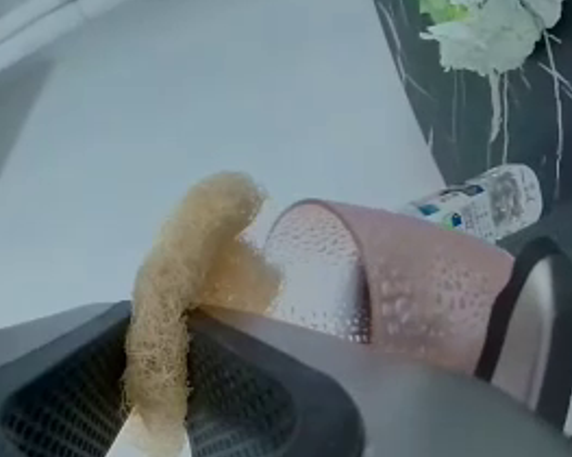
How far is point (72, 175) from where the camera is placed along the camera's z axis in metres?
0.76

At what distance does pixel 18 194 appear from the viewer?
76.6 centimetres

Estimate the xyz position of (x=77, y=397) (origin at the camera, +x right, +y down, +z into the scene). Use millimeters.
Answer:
(-48, 46, 71)

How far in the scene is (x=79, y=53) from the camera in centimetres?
77.0

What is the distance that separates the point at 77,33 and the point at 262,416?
113.5 cm

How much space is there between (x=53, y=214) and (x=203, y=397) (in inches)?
35.35

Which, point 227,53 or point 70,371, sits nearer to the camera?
point 70,371

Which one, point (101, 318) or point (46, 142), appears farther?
point (46, 142)

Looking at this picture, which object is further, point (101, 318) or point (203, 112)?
point (203, 112)

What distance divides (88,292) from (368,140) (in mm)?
765

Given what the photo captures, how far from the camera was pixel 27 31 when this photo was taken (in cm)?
43.7

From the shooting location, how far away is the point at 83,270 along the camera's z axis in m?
0.75

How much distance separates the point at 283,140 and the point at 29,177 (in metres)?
0.75

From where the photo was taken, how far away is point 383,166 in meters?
0.73

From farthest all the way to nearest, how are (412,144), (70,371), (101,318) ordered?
1. (412,144)
2. (101,318)
3. (70,371)

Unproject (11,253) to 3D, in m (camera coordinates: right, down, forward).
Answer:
(-0.780, 0.121, 0.759)

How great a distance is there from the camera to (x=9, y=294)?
2.475 ft

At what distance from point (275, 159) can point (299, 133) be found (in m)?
0.08

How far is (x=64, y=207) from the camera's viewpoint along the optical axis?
760mm

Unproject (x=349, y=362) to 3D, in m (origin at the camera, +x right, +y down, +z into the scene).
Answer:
(0.016, 0.032, 0.084)

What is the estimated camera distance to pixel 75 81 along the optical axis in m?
0.77

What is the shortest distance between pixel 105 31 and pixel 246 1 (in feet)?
1.48

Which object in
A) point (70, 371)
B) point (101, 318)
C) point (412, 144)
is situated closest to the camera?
point (70, 371)
